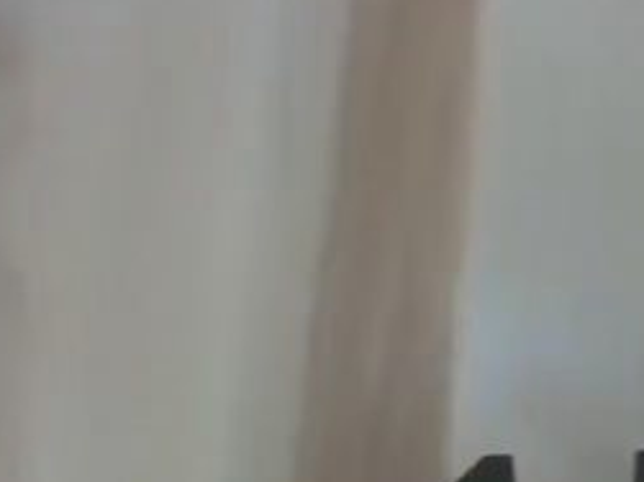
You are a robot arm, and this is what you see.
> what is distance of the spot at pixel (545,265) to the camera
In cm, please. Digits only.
14.3
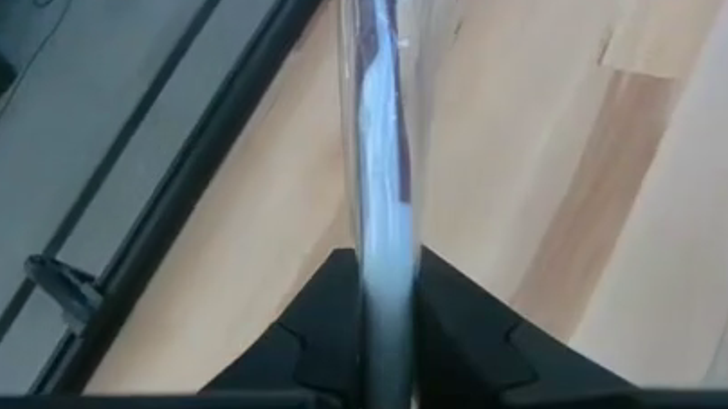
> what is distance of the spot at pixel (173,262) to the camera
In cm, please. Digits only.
34.7
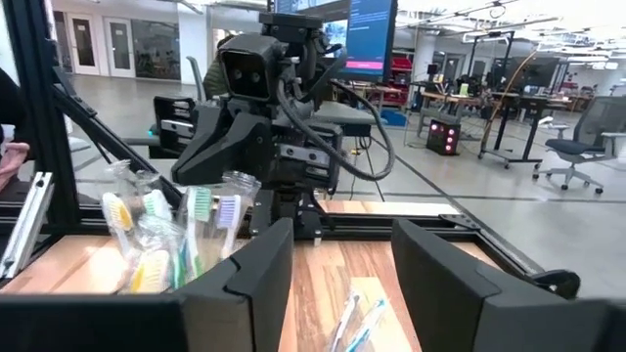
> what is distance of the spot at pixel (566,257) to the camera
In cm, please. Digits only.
230.2
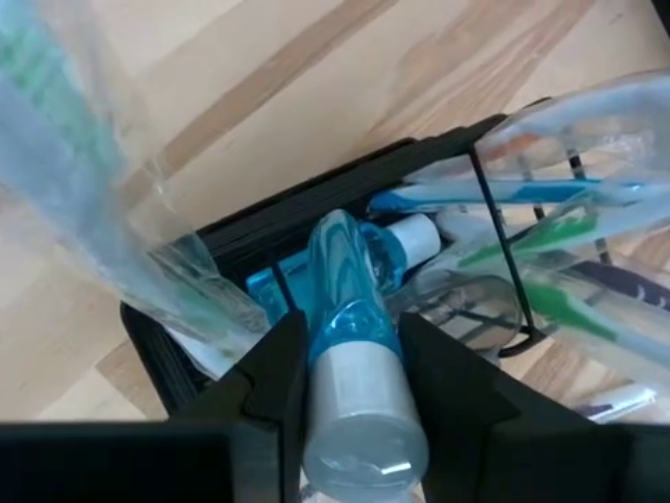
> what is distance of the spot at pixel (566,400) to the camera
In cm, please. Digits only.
30.1
